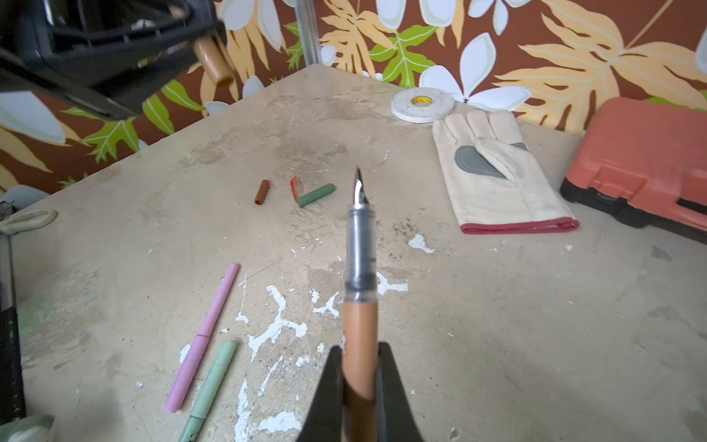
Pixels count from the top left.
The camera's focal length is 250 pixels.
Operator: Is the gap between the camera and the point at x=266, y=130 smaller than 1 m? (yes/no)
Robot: Yes
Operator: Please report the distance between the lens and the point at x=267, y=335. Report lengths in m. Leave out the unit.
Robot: 0.251
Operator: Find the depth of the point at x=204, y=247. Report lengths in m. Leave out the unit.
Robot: 0.331
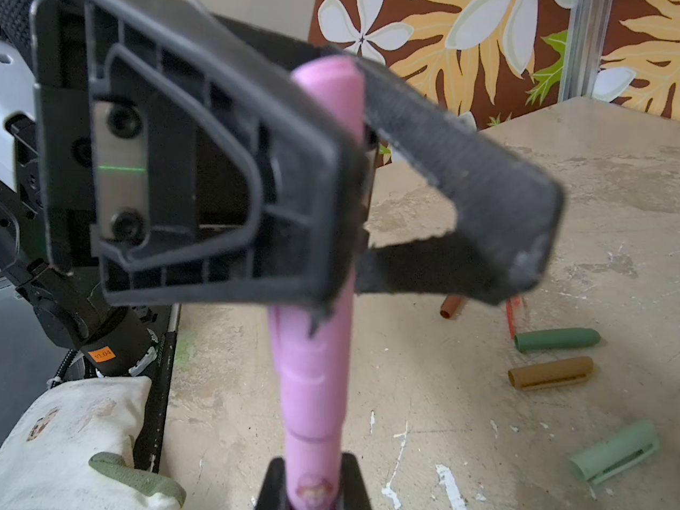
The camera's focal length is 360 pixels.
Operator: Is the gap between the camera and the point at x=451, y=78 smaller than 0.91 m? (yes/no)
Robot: Yes
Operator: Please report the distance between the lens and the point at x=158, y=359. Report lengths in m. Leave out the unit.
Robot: 0.382
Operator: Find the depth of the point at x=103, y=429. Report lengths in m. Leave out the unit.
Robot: 0.266
